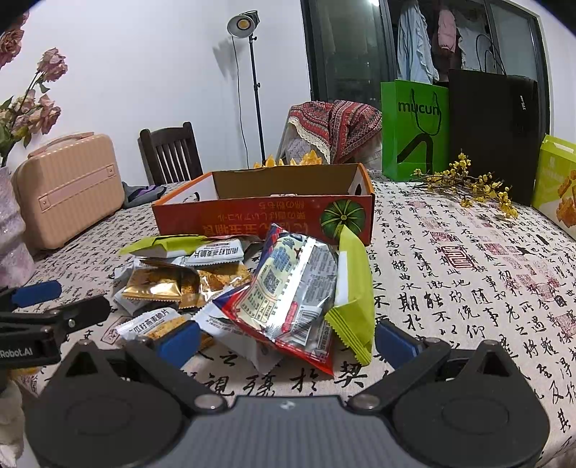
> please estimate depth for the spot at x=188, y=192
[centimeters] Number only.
47
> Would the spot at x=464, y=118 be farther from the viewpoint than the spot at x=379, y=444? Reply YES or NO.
YES
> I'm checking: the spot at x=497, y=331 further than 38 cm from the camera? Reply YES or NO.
NO
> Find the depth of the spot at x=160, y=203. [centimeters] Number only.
39
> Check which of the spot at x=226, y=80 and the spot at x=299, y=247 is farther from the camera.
spot at x=226, y=80
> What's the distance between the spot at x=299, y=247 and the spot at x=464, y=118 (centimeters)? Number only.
60
